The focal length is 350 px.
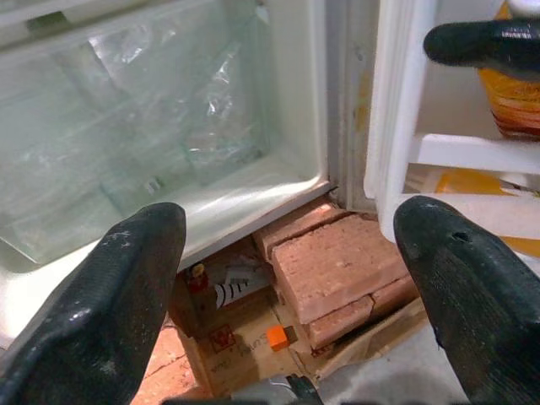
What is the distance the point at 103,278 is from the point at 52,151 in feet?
1.146

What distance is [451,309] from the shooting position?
0.073 meters

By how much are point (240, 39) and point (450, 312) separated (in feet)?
1.219

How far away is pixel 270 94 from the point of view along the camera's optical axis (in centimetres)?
43.8

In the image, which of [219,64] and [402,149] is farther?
[219,64]

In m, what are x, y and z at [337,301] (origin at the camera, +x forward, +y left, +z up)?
(0.428, -0.082, -0.124)

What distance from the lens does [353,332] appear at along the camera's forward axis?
0.499m

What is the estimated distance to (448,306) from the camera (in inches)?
2.93

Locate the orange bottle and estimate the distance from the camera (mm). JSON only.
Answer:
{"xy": [516, 89], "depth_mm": 219}

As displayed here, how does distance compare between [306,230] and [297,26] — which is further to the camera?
[306,230]

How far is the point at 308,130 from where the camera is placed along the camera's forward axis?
1.369 feet

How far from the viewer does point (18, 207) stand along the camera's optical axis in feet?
1.187

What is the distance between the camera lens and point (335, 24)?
299mm

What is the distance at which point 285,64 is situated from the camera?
38.7cm

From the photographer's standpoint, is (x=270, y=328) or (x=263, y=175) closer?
(x=263, y=175)

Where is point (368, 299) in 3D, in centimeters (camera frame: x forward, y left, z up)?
(45.7, -12.8, -13.0)

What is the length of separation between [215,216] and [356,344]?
0.855 feet

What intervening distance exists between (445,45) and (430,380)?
47.7cm
